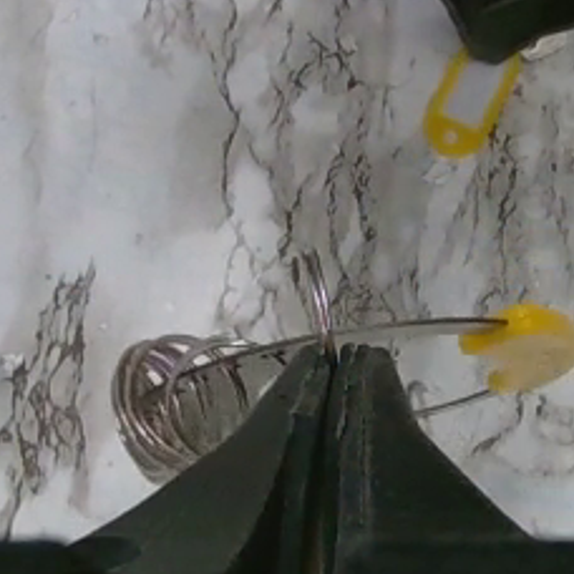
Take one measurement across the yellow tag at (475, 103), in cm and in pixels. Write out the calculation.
Real size ≈ 2.2 cm
Endpoints: (440, 87), (499, 115)
Size in pixels = √((499 − 440)² + (115 − 87)²) = 65 px
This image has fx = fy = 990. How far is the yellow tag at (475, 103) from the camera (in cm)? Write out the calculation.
Distance from the camera = focal length × real size / size in pixels = 990 × 2.2 / 65 = 33.5 cm
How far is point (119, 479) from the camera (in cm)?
29.3
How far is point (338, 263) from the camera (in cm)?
31.7
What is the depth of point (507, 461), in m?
0.30
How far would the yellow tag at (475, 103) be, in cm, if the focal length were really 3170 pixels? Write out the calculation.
Distance from the camera = focal length × real size / size in pixels = 3170 × 2.2 / 65 = 107.3 cm
